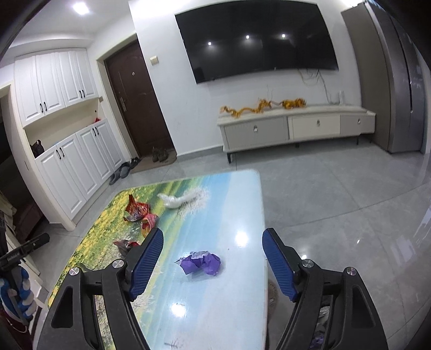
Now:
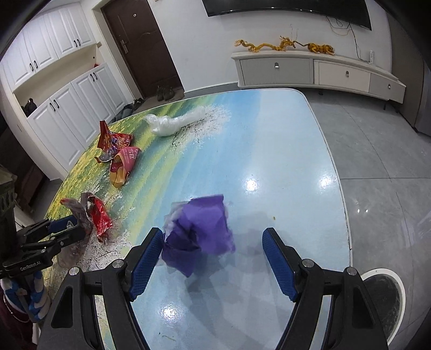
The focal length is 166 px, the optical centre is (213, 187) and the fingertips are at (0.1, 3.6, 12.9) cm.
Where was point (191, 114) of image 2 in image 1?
[188, 194]
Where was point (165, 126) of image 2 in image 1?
[172, 203]
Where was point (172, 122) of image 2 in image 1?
[177, 200]
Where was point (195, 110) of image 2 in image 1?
[190, 192]
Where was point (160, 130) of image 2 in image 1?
[169, 205]
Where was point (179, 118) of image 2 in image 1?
[181, 197]
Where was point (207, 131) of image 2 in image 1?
[197, 206]
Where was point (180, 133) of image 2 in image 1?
[182, 207]
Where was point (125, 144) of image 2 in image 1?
[145, 211]
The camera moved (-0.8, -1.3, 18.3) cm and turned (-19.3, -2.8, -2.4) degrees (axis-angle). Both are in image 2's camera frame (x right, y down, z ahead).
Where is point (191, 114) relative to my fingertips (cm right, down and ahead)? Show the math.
Match in image 1: (188, 194)
Lens distortion: too large to triangulate
Estimated depth ≈ 24.6 cm
Right of the camera ≈ -3.4 cm
Down from the camera ≈ -11.8 cm
Offset = (right, down, depth) − fingertips = (-3.4, -11.8, 24.6) − (0.1, 3.6, 12.9) = (-3.5, -15.4, 11.7) cm
Is that point where the fingertips would close? no
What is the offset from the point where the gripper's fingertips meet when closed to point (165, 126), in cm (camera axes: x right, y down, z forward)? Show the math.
Match in image 1: (172, 203)
Lens distortion: too large to triangulate
Estimated depth ≈ 23.7 cm
Right of the camera ≈ -7.4 cm
Down from the camera ≈ -9.4 cm
Offset = (right, down, depth) − fingertips = (-7.4, -9.4, 23.7) − (0.1, 3.6, 12.9) = (-7.5, -13.0, 10.8) cm
Is that point where the fingertips would close? no
